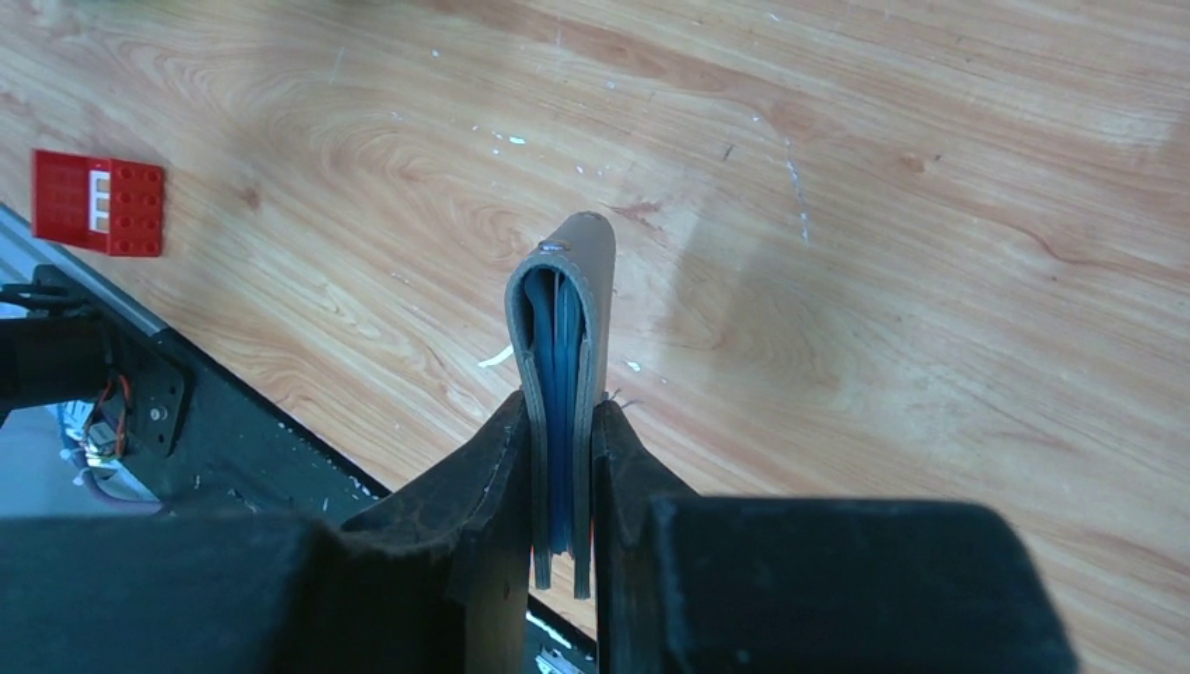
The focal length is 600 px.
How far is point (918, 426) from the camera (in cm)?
23.5
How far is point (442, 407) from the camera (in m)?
0.331
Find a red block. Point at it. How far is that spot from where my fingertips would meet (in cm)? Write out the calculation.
Where the fingertips would meet: at (564, 406), depth ≈ 14.9 cm
Red block: at (97, 195), depth ≈ 39.7 cm
Ahead = object depth - fingertip depth = 39.7 - 14.9 = 24.8 cm
Right of the fingertips ≈ -32.2 cm
Down from the fingertips ≈ -11.0 cm
Distance = √(ahead² + right² + down²) = √(24.8² + (-32.2)² + (-11.0)²) = 42.1 cm
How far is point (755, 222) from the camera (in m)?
0.254
